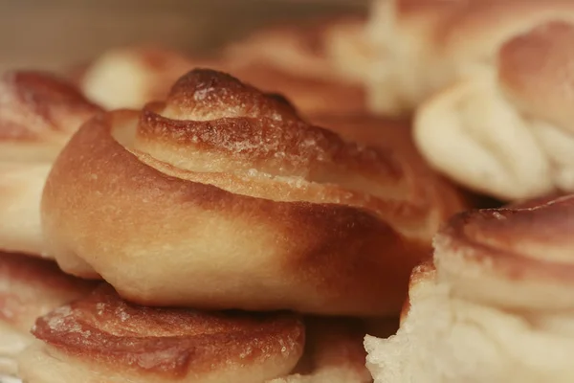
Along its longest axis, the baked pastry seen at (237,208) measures 8.5 cm.
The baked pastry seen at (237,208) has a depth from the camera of 24.5 cm.
